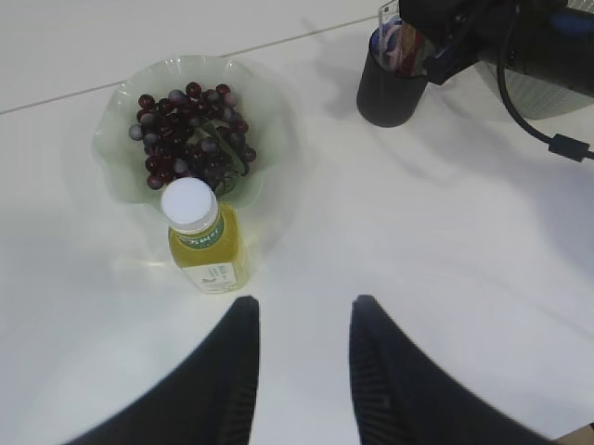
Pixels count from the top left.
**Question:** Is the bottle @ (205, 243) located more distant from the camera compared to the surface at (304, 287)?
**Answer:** No.

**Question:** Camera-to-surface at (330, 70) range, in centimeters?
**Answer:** 63.6

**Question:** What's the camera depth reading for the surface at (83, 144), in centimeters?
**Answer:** 58.5

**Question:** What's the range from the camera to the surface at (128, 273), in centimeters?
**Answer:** 52.4

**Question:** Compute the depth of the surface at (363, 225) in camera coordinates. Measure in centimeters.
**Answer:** 55.0

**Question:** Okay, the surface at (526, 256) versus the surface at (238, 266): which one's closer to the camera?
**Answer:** surface at (238, 266)

